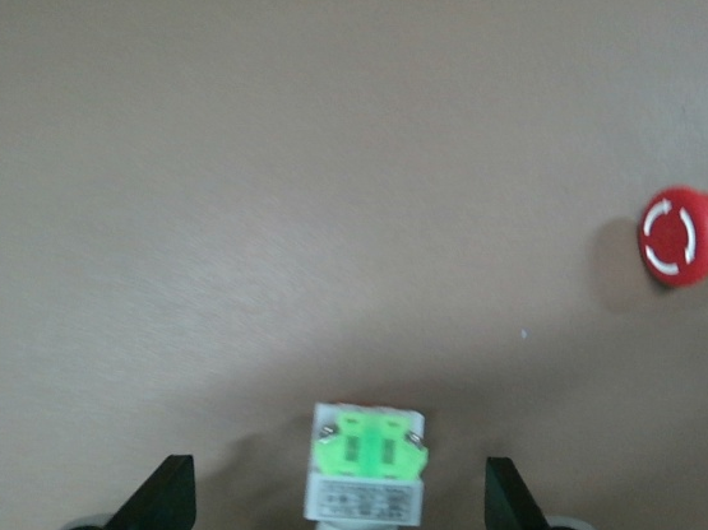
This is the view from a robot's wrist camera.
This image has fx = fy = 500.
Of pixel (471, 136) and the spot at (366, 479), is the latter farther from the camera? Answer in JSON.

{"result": false}

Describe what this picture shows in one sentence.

A plain greyish-beige surface holds a red round knob with white curved arrows at the right and a small white and bright green component between two dark gripper fingers at the bottom.

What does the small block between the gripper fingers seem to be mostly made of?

Plastic, with some metal screws

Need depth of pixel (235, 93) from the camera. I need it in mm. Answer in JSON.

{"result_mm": 195}

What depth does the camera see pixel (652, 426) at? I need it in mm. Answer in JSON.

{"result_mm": 189}

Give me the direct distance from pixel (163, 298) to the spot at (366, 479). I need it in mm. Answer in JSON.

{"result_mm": 97}

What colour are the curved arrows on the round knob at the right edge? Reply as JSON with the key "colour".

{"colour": "white"}

